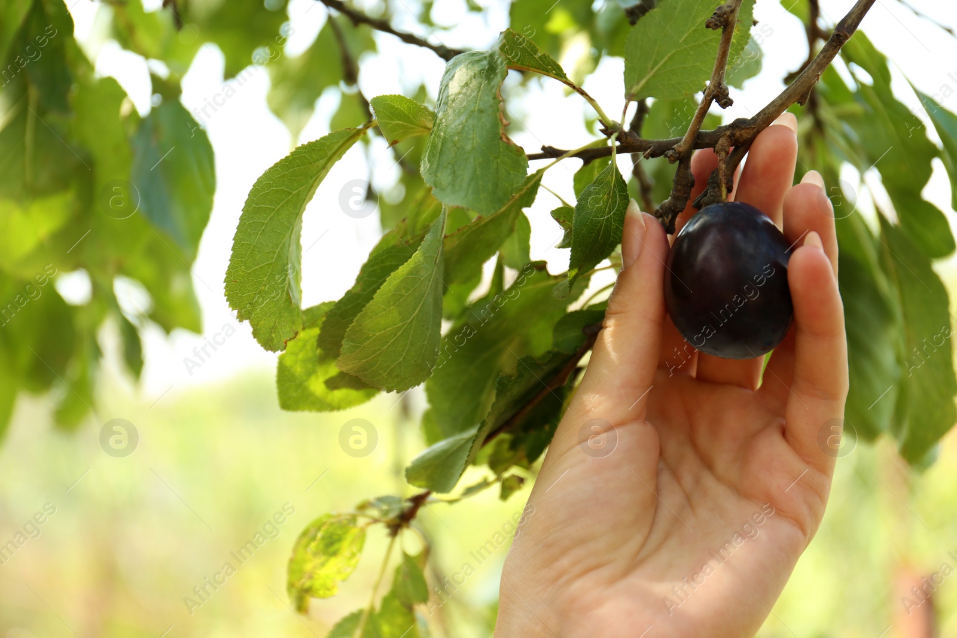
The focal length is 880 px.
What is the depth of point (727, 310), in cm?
25.8
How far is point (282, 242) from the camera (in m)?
0.282
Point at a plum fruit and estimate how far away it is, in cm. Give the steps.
Pixel: (730, 282)
Edge pixels: (724, 202), (737, 357)
Apparent size = √((737 - 724)² + (357 - 202)²) = 156 px
Actual size ≈ 4.6 cm
Depth = focal length × actual size / apparent size = 880 × 4.6 / 156 = 25.9 cm
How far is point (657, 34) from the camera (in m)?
0.288
